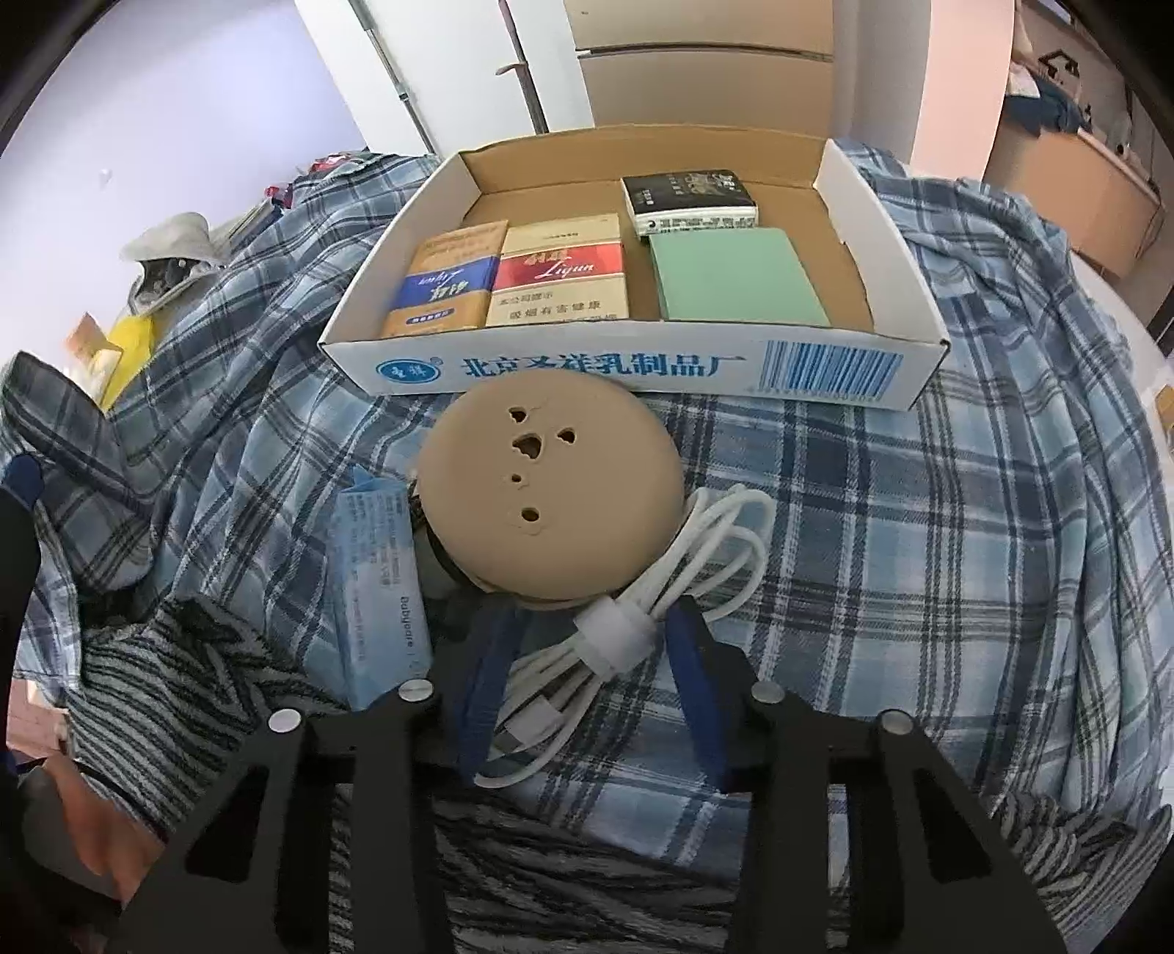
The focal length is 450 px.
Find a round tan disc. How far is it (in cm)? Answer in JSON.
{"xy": [552, 485], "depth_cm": 12.9}
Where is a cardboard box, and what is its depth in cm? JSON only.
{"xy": [886, 339], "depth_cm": 11.1}
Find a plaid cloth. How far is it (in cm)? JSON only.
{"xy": [939, 610], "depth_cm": 11.4}
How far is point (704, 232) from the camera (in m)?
0.188
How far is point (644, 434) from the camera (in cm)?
14.1
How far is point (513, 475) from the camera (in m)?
0.129
